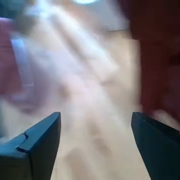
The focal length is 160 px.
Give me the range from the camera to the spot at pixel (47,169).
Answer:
7.7cm from the camera.
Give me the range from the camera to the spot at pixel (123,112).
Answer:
22.5cm from the camera.
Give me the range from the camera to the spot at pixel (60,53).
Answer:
35.6cm from the camera.
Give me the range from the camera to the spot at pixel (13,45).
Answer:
30.1cm from the camera.
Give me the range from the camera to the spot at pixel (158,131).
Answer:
7.7cm from the camera.
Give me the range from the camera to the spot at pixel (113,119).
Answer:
23.3cm from the camera.
